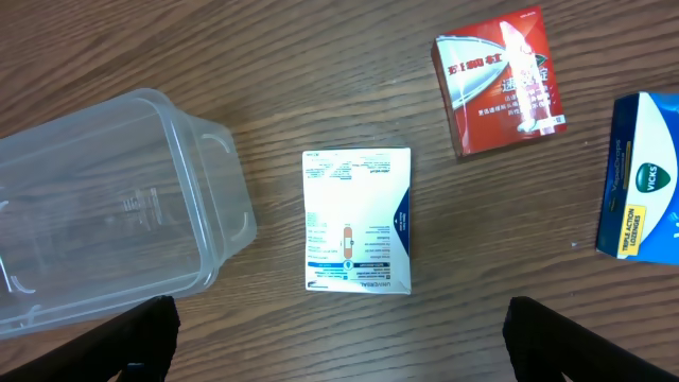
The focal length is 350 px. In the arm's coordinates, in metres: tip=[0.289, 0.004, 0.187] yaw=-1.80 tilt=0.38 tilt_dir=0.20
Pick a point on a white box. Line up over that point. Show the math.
White box: at (357, 221)
Where the gripper would land: (373, 218)
Offset right in the picture ≈ -0.012 m
Offset up in the picture ≈ -0.002 m
Picture right, in the arm's axes = (cos(yaw), sin(yaw)) = (cos(-1.80), sin(-1.80)) = (-0.227, -0.974)
Picture up, in the arm's axes = (-sin(yaw), cos(yaw)) = (0.974, -0.227)
Move = offset right × picture right + offset up × picture up = -0.012 × (-0.227, -0.974) + (-0.002) × (0.974, -0.227) = (0.001, 0.012) m
Goal = tip + move = (0.289, 0.004) + (0.001, 0.012) = (0.290, 0.016) m
Distance to move = √(0.001² + 0.012²) = 0.012 m
Already lined up (within 0.02 m)? 0.012 < 0.02, so yes
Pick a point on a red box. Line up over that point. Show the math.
Red box: at (499, 79)
Where the gripper would land: (373, 218)
Offset right in the picture ≈ 0.086 m
Offset up in the picture ≈ 0.100 m
Picture right, in the arm's axes = (cos(yaw), sin(yaw)) = (cos(-1.80), sin(-1.80)) = (-0.227, -0.974)
Picture up, in the arm's axes = (-sin(yaw), cos(yaw)) = (0.974, -0.227)
Move = offset right × picture right + offset up × picture up = 0.086 × (-0.227, -0.974) + 0.100 × (0.974, -0.227) = (0.078, -0.106) m
Goal = tip + move = (0.289, 0.004) + (0.078, -0.106) = (0.367, -0.102) m
Distance to move = √(0.078² + (-0.106)²) = 0.132 m
Already lined up (within 0.02 m)? 0.132 ≥ 0.02, so no
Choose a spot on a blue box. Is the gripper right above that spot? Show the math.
Blue box: at (642, 174)
Where the gripper would land: (373, 218)
Offset right in the picture ≈ 0.178 m
Offset up in the picture ≈ 0.035 m
Picture right, in the arm's axes = (cos(yaw), sin(yaw)) = (cos(-1.80), sin(-1.80)) = (-0.227, -0.974)
Picture up, in the arm's axes = (-sin(yaw), cos(yaw)) = (0.974, -0.227)
Move = offset right × picture right + offset up × picture up = 0.178 × (-0.227, -0.974) + 0.035 × (0.974, -0.227) = (-0.006, -0.181) m
Goal = tip + move = (0.289, 0.004) + (-0.006, -0.181) = (0.283, -0.177) m
Distance to move = √((-0.006)² + (-0.181)²) = 0.181 m
Lined up (within 0.02 m)? 0.181 ≥ 0.02, so no
